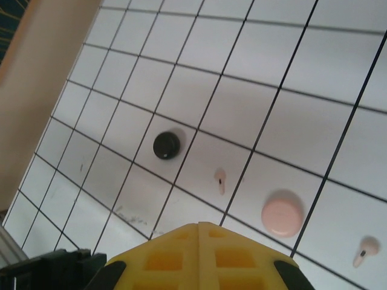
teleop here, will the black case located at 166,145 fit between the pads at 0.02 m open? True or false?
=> false
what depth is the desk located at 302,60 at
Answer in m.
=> 0.343 m
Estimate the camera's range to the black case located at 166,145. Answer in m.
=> 0.398 m
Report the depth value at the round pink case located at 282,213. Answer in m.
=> 0.295 m
